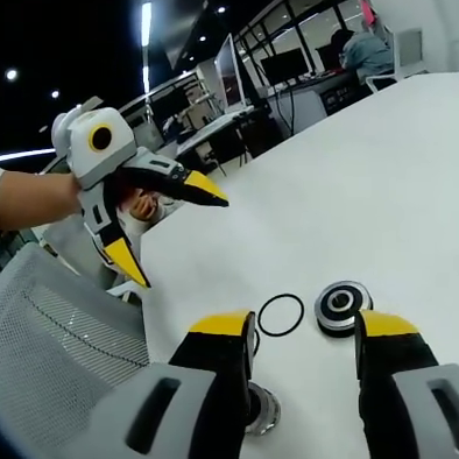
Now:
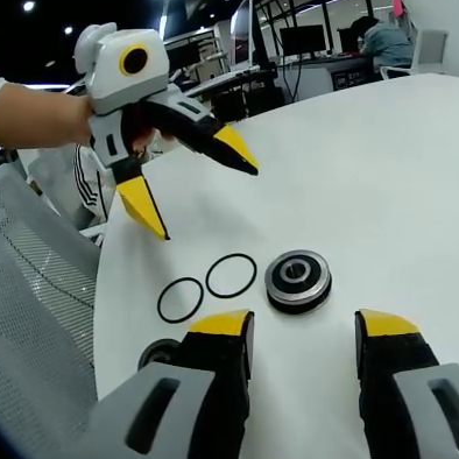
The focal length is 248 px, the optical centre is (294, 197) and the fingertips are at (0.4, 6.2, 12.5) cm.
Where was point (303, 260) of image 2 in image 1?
[346, 290]
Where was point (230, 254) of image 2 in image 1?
[275, 296]
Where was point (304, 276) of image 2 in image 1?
[349, 304]
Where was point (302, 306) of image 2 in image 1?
[349, 330]
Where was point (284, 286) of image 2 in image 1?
[333, 315]
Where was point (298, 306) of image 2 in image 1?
[347, 331]
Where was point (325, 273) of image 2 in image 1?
[366, 298]
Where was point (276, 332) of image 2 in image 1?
[332, 355]
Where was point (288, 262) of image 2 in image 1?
[333, 294]
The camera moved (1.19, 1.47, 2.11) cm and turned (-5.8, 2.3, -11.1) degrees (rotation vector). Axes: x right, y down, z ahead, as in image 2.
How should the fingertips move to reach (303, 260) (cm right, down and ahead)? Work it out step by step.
Match in image 1: (346, 290)
Lens distortion: too large to triangulate
Depth by eye ≈ 15.5 cm
Right of the camera = (x − centre x) × depth / focal length = (303 − 294) × 15.5 / 248 = 0.6 cm
Down from the camera = (y − centre y) × depth / focal length = (260 − 197) × 15.5 / 248 = 3.9 cm
From the fingertips = (right, down, depth) − fingertips = (0.6, 3.9, 15.5) − (0.4, 6.2, 12.5) = (0.2, -2.3, 3.0) cm
Between the fingers? no
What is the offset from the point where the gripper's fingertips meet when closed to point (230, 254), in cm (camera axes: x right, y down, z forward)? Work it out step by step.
Match in image 1: (275, 296)
Lens distortion: small
Corrected for the turn = (275, 296) rotated by (5.8, -2.3, 11.1) degrees = (250, 262)
Disparity in x = 250 − 230 = 20 px
Pixels from centre = 250 − 294 = -44 px
Depth = (focal length × move right − pixels from centre × move ahead) / disparity = (248 × 1.19 − (-44) × 2.11) / 20 = (295.12 − (-92.84)) / 20 = 387.96 / 20 = 19.4 cm
Right of the camera ≈ -5.3 cm
Down from the camera ≈ 4.7 cm
From the fingertips = (right, down, depth) − fingertips = (-5.3, 4.7, 19.4) − (0.4, 6.2, 12.5) = (-5.7, -1.5, 6.9) cm
Between the fingers? no
